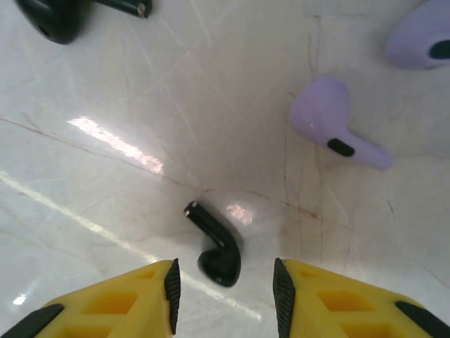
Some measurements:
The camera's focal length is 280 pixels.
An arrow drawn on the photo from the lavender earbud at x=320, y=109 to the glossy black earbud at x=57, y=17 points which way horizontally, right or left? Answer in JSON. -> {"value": "left"}
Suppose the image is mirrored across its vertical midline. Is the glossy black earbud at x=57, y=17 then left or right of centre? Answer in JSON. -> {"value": "right"}
